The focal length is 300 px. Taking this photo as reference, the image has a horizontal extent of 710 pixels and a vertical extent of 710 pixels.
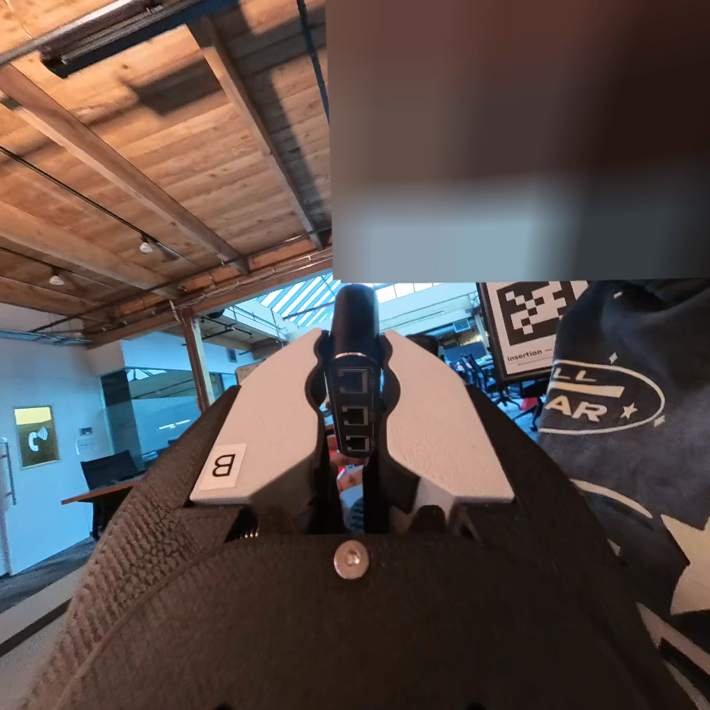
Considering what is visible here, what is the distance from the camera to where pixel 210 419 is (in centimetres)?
8.1

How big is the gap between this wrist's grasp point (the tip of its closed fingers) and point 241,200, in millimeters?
4098

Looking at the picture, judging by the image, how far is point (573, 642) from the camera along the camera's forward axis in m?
0.041

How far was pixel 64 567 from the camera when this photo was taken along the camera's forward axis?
10.430ft

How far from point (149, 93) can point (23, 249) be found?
8.330ft

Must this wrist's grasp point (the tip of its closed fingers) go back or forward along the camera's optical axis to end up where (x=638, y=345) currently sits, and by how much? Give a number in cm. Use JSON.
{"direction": "forward", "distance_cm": 4.5}

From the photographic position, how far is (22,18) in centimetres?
169.5

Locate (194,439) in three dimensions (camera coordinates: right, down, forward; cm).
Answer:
(-4.1, 2.1, 7.6)

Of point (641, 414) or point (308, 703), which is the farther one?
point (641, 414)

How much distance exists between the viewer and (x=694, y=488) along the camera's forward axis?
119 mm

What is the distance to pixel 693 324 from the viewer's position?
0.153 m

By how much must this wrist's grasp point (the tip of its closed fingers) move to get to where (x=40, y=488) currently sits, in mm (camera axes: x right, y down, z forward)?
(-4121, 1754, 3755)

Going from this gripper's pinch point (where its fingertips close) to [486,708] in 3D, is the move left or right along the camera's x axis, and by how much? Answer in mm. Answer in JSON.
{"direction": "right", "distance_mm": 17}

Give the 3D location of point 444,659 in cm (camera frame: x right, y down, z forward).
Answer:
(1.2, 4.0, 4.0)

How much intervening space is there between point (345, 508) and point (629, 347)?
370 millimetres

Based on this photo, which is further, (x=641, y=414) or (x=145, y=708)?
(x=641, y=414)

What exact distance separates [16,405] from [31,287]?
156.0 centimetres

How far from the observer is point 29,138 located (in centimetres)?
230.0

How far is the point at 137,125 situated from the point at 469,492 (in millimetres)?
3522

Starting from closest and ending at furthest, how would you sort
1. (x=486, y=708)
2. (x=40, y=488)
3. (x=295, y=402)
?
(x=486, y=708) < (x=295, y=402) < (x=40, y=488)

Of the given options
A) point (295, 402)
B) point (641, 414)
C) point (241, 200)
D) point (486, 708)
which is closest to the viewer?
point (486, 708)

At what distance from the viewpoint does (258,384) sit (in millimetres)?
94

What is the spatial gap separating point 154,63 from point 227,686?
3.202 metres

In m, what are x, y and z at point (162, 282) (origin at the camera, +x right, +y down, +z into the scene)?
(-2.933, -1.105, 4.530)

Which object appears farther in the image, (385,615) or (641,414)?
(641,414)

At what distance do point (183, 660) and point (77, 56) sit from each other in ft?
8.775

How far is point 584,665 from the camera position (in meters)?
0.039
